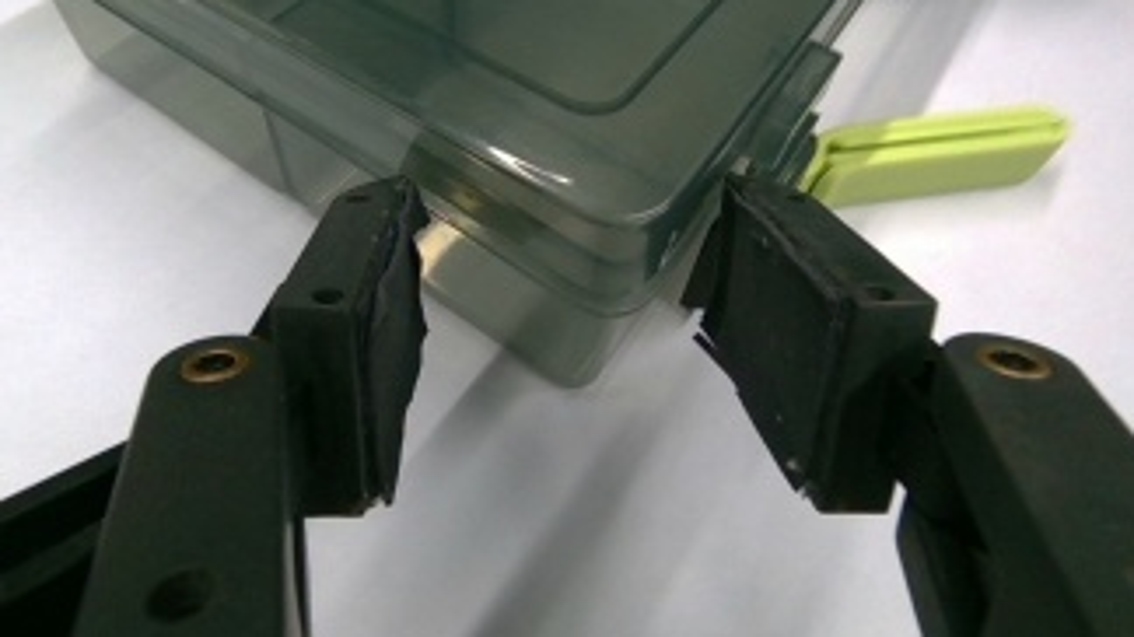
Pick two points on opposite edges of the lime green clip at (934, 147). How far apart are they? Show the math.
True size ≈ 1.6 cm
Endpoints: (931, 115), (940, 192)
Apparent size = sqrt((940 - 931)^2 + (192 - 115)^2) = 78 px
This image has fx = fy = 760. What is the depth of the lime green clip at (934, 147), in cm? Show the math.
Distance from the camera = focal length * true size / apparent size = 760 * 1.6 / 78 = 15.6 cm
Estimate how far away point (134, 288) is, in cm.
13.3
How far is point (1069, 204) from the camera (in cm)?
15.6
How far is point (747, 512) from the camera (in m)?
0.116
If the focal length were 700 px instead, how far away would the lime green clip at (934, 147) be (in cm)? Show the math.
Distance from the camera = focal length * true size / apparent size = 700 * 1.6 / 78 = 14.4 cm
